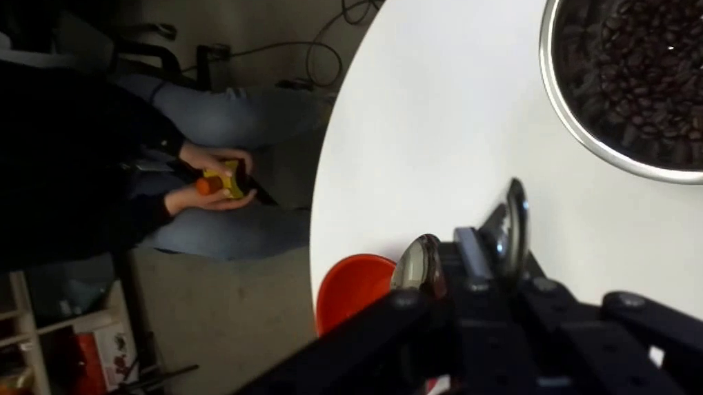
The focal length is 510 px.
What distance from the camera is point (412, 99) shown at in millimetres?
534

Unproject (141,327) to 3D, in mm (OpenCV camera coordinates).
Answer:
(-887, 555, 2207)

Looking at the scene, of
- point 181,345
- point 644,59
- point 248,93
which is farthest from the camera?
point 181,345

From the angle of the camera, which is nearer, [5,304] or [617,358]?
[617,358]

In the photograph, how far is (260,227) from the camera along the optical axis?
1.181 metres

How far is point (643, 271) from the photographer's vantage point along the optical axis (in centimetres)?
41.7

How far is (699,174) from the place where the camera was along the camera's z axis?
1.017 feet

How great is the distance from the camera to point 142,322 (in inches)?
87.47

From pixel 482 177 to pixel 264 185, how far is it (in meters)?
1.266

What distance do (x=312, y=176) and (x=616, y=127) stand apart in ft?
4.060

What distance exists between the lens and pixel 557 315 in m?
0.113

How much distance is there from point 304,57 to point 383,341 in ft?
4.917

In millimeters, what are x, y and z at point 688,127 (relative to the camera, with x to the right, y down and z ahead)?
(244, -51, 353)

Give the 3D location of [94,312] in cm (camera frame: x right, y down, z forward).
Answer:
(-101.8, 45.9, 207.6)

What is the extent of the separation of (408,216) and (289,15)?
1.160m

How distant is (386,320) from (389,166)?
18.04 inches

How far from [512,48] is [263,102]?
0.767m

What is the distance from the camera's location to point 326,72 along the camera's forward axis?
148.5cm

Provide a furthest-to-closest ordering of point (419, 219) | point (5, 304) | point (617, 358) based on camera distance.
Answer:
point (5, 304), point (419, 219), point (617, 358)

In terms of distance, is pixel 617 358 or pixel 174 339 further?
pixel 174 339

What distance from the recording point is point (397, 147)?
55.4cm

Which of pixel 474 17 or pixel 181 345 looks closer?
pixel 474 17

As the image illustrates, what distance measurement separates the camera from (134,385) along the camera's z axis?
6.764 feet
